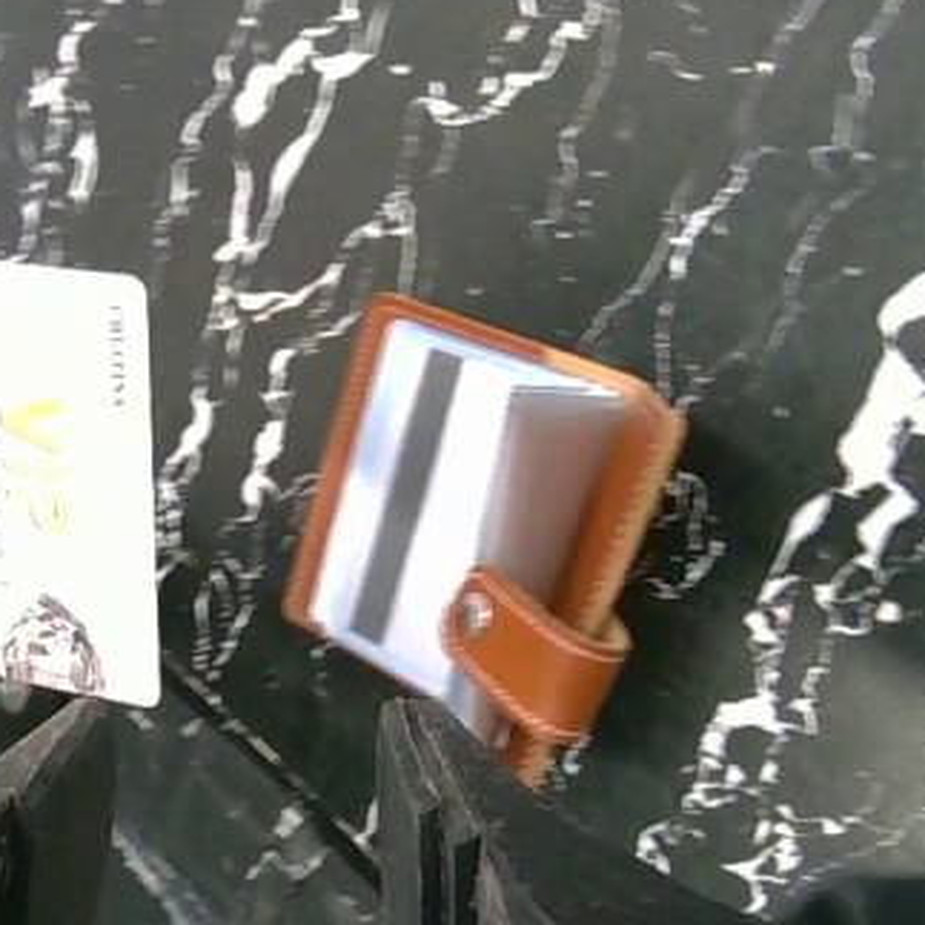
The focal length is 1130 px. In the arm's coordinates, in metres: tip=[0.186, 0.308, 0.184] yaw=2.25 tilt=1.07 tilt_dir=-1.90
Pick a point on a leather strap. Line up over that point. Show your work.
Leather strap: pixel (548, 674)
Where the gripper would land: (571, 668)
Gap right in the picture ≈ -0.004 m
Gap up in the picture ≈ -0.002 m
Picture right, in the arm's axes = (cos(yaw), sin(yaw)) = (cos(2.25), sin(2.25)) = (-0.628, 0.778)
Picture up, in the arm's axes = (-sin(yaw), cos(yaw)) = (-0.778, -0.628)
Move = gap right * picture right + gap up * picture up = -0.004 * (-0.628, 0.778) + (-0.002) * (-0.778, -0.628) = (0.004, -0.002) m
Target = tip + move = (0.186, 0.308) + (0.004, -0.002) = (0.190, 0.306) m
Distance to move = sqrt(0.004^2 + (-0.002)^2) = 0.004 m
Lined up before moving (within 0.02 m)? 0.004 < 0.02, so yes
